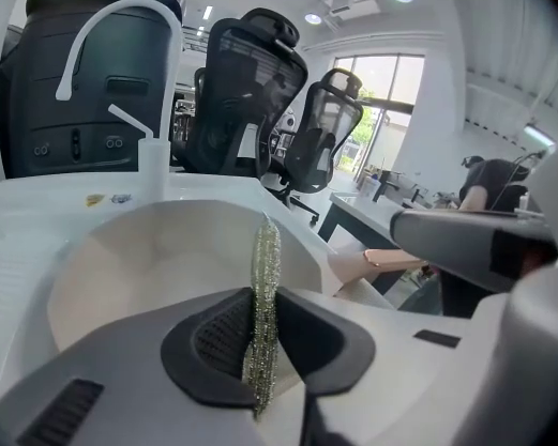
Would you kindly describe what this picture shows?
A gripper holds a thin, glittery item in front of a white basin with a curved white faucet, with black office chairs and a bright window in the background.
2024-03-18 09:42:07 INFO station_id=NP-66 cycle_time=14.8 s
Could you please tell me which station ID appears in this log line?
The station ID in the log line is NP-66.
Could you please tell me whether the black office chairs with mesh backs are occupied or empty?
The mesh-backed office chairs appear to be empty.
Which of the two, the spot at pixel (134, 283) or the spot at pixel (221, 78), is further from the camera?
spot at pixel (221, 78)
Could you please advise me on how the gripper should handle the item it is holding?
Keep a gentle but firm grip on the thin, flexible-looking glittery item so that it doesn't slip or bend.
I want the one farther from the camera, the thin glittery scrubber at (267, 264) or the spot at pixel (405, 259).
spot at pixel (405, 259)
